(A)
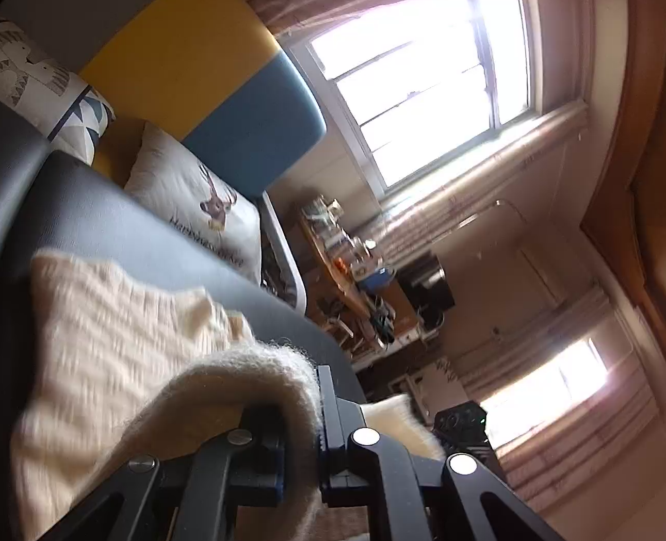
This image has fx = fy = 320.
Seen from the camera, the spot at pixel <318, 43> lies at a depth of one hundred seven centimetres.
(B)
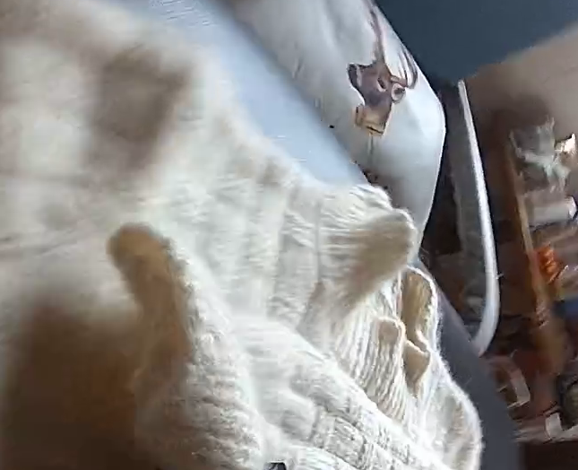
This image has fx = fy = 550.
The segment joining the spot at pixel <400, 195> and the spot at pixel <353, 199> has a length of fifty-one centimetres.
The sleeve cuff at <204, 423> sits ten centimetres from the camera.
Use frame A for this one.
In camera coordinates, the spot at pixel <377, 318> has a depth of one hundred ninety-seven centimetres.
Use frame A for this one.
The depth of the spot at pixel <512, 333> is two hundred seventy-five centimetres.
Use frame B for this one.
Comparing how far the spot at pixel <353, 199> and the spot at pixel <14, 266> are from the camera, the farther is the spot at pixel <353, 199>.
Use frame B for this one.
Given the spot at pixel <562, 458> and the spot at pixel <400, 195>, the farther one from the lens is the spot at pixel <562, 458>.
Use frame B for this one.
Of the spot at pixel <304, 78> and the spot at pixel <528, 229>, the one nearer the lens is the spot at pixel <304, 78>.
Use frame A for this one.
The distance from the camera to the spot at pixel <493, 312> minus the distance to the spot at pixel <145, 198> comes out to two hundred twenty-eight centimetres.
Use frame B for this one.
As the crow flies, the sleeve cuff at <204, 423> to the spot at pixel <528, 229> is one hundred sixteen centimetres.
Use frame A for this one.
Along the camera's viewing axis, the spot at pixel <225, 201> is eighty-four centimetres out.
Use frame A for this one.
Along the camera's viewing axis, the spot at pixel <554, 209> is two hundred sixty-eight centimetres out.
